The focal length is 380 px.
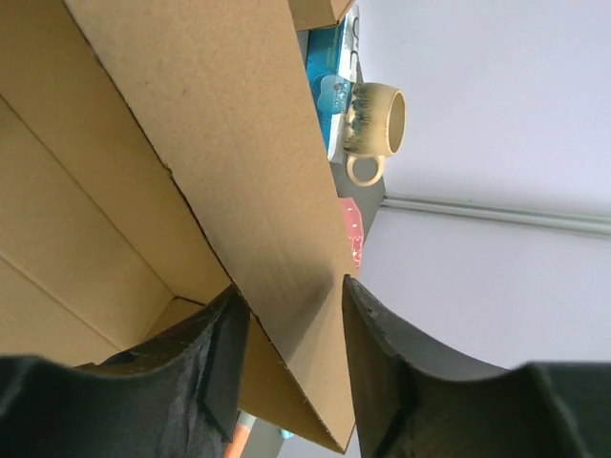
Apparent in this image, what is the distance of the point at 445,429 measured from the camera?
1.90 inches

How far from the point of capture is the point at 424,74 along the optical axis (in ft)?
1.93

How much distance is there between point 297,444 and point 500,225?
21.59 inches

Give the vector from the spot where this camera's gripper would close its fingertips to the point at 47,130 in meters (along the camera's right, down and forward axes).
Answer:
(-0.137, -0.076, 0.053)

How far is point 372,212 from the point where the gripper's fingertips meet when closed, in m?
0.61

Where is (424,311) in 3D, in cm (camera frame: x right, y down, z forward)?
(21.3, 14.2, 66.7)

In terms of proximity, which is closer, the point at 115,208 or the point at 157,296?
the point at 115,208

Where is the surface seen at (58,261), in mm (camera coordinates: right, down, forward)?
(-153, 18, 230)

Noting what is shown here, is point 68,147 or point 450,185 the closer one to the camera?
point 68,147

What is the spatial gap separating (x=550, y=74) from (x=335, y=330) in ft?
1.79

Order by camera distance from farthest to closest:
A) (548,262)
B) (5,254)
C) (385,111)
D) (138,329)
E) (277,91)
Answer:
(548,262), (385,111), (138,329), (5,254), (277,91)

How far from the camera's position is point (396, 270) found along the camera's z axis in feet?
2.43

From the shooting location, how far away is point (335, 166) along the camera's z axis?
0.56 metres

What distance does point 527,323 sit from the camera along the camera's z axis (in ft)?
1.98

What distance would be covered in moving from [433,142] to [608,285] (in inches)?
14.56

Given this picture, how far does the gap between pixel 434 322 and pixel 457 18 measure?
1.550ft

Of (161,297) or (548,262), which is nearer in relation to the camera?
(161,297)

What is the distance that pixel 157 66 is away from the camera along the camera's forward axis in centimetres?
6.6

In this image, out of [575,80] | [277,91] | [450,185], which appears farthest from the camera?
[450,185]

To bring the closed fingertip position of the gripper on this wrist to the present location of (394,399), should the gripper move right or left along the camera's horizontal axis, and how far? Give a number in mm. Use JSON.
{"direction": "right", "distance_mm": 18}

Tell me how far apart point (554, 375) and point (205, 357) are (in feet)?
0.20

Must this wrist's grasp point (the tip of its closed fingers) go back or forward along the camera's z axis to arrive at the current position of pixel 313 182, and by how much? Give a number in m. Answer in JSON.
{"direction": "back", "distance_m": 0.025}

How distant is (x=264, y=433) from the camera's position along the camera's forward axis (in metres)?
0.49

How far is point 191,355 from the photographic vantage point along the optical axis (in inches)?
2.95

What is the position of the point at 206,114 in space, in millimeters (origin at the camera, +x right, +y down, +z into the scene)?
(-21, -25, 78)

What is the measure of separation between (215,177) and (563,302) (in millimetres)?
698

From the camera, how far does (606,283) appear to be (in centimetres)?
60.5
